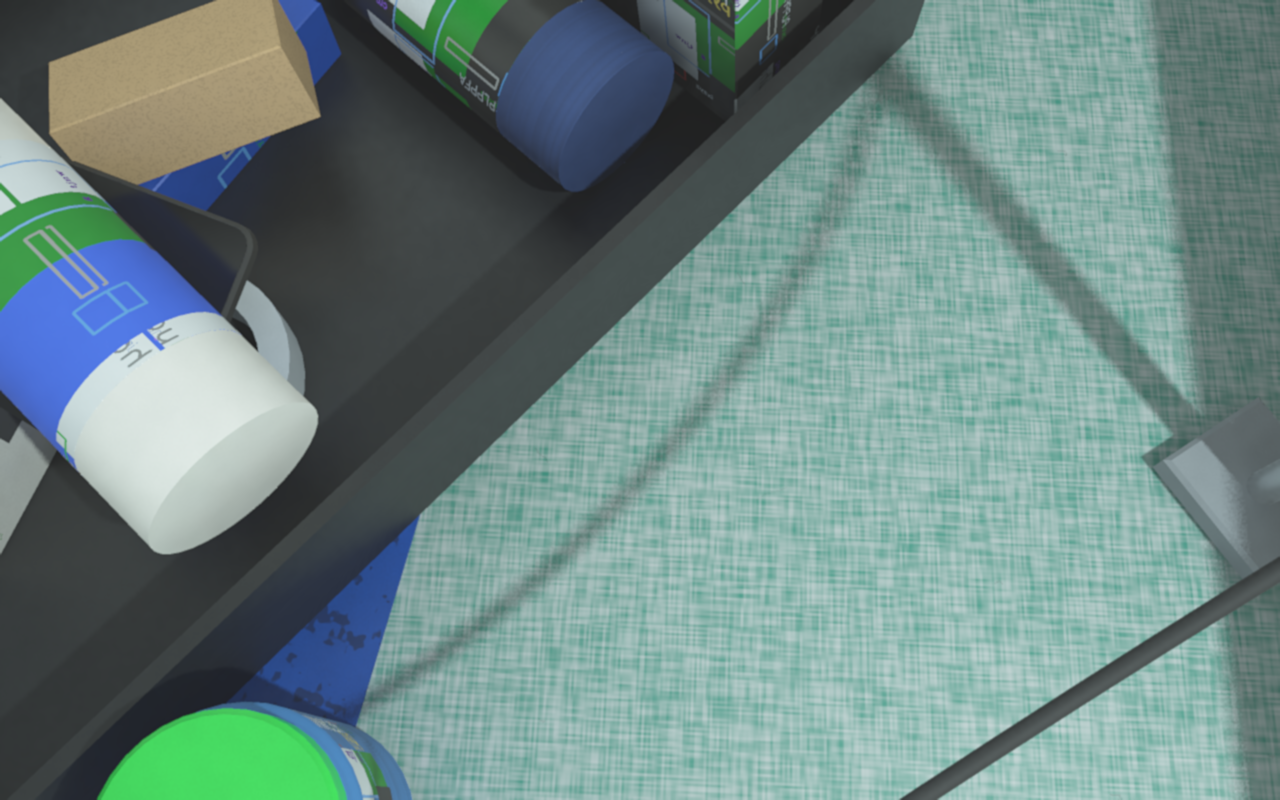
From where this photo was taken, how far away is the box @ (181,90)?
48.3 cm

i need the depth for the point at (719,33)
50.1 cm

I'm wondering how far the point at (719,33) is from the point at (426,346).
19.2 cm

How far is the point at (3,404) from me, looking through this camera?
52.5 cm

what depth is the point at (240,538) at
50.4 cm

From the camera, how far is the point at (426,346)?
53.3 cm

